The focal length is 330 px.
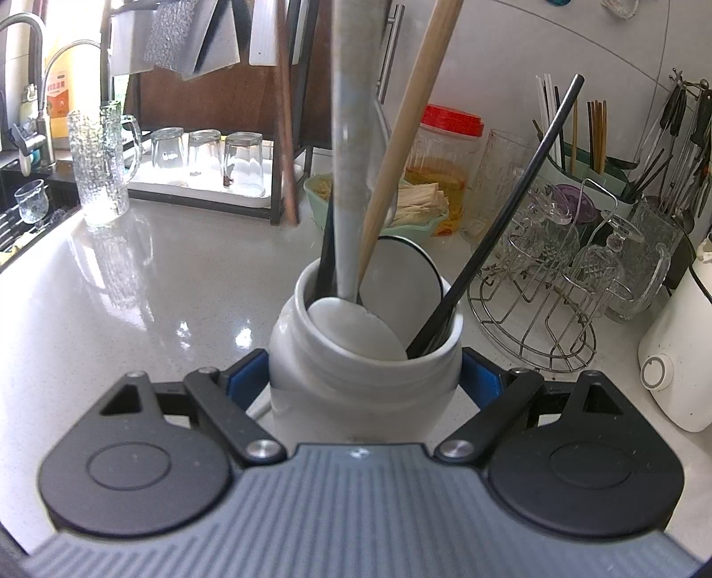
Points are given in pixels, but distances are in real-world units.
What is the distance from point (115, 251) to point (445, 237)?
43.0 cm

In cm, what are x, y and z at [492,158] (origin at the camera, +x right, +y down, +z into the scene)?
(17.9, -15.7, 40.3)

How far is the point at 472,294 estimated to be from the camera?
0.348m

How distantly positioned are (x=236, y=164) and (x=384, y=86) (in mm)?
228

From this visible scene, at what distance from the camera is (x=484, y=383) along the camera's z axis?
98mm

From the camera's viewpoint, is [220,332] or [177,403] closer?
[177,403]

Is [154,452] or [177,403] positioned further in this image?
[177,403]

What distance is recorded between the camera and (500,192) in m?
0.414

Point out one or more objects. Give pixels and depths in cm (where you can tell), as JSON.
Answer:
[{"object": "grey-white ladle", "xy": [352, 178]}, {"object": "white ceramic jar", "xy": [356, 391], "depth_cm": 9.4}, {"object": "wooden handle", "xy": [401, 147]}]

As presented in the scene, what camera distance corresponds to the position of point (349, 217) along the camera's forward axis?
0.088 meters

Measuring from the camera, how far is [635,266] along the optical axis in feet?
0.915

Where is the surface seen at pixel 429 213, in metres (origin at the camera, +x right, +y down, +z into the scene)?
(0.069, -0.061, 0.323)

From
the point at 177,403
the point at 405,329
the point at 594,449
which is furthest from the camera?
the point at 405,329

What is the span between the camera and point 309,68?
0.372m

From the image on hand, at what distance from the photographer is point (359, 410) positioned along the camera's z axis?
95mm

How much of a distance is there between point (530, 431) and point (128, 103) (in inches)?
24.24

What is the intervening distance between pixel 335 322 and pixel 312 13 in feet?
1.311

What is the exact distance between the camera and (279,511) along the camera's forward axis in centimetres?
4.1
